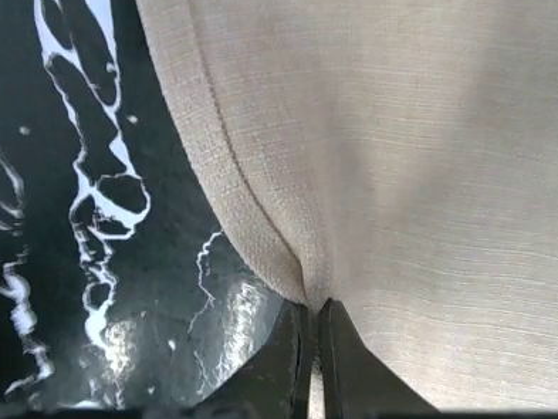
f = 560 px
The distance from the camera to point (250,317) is 18.1 cm.
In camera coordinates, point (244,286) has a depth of 17.6 cm.
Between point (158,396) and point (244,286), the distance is 7.4 cm.
